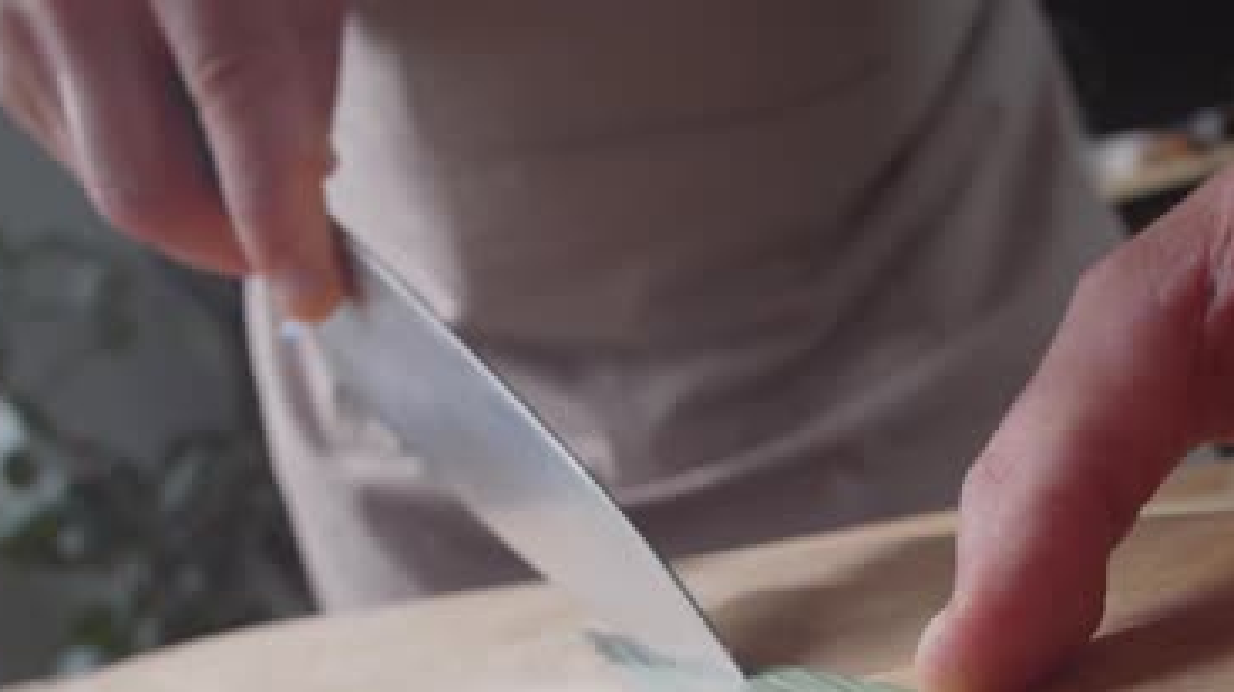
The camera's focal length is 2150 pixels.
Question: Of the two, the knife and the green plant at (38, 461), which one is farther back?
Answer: The green plant

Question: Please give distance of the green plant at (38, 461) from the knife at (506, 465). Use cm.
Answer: 110.1 centimeters

